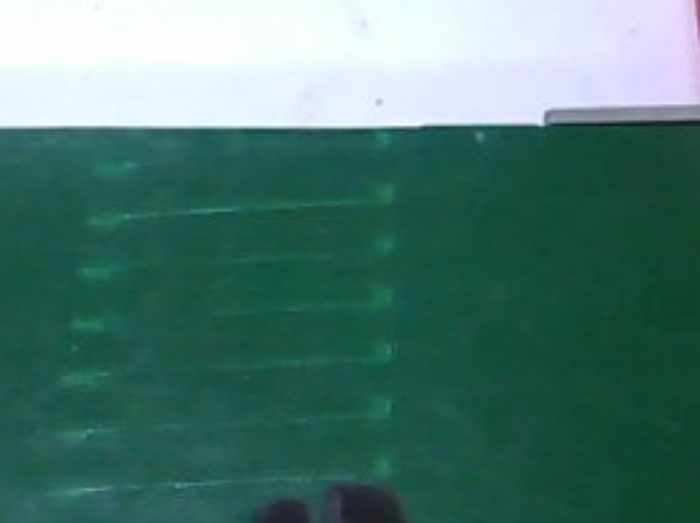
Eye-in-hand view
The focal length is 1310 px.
* **the surface at x=197, y=333 camera distance:** 317 mm
* **farther from lens, the surface at x=315, y=291 or the surface at x=20, y=20:** The surface at x=20, y=20
* **range to the surface at x=430, y=146:** 337 mm
* **the surface at x=647, y=470 depth estimate:** 293 mm
